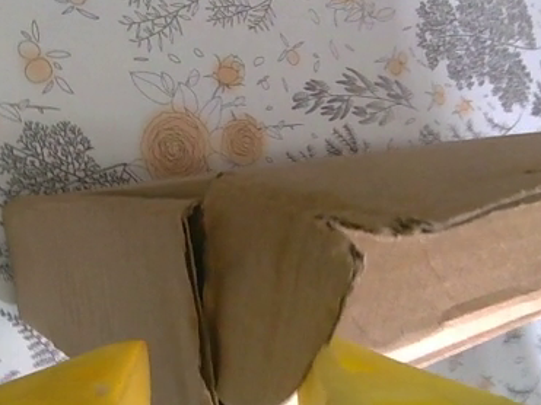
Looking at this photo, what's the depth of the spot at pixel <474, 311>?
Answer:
About 158mm.
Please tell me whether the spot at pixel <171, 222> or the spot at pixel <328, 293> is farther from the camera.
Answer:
The spot at pixel <171, 222>.
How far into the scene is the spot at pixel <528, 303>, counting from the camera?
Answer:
About 177mm.
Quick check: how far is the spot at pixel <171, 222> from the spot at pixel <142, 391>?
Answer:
About 36mm.
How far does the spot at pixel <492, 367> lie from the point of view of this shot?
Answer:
About 438mm.
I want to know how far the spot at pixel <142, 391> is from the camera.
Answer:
About 90mm.
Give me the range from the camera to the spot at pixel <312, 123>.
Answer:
About 345mm.
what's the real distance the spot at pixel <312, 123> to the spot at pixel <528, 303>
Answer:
About 192mm.
